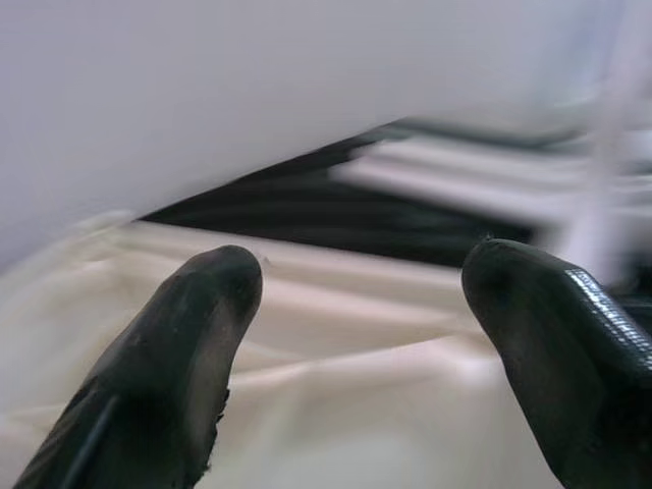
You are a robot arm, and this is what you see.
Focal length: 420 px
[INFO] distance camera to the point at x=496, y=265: 8.6 cm
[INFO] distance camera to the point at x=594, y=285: 6.7 cm
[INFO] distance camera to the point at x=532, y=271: 7.5 cm
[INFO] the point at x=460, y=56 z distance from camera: 80.4 cm
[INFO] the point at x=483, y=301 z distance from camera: 9.2 cm
